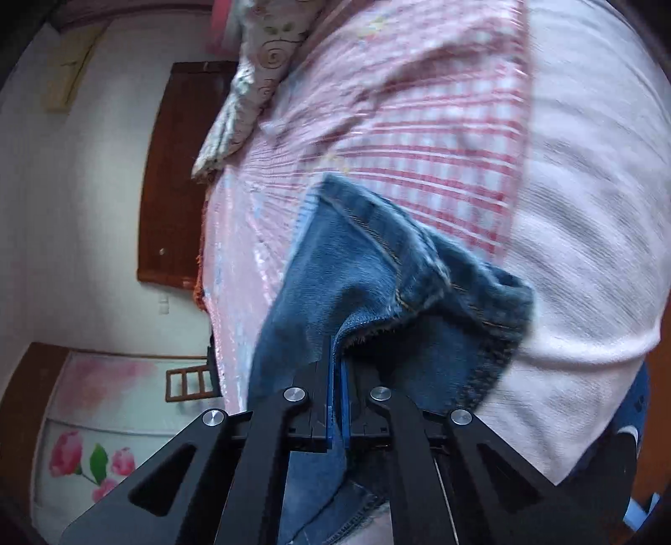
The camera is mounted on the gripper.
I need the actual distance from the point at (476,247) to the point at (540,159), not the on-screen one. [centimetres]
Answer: 4.8
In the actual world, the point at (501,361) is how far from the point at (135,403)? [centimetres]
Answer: 230.5
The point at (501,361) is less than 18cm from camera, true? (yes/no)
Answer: yes
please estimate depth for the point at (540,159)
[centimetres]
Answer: 6.9
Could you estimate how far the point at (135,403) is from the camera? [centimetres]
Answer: 141.1
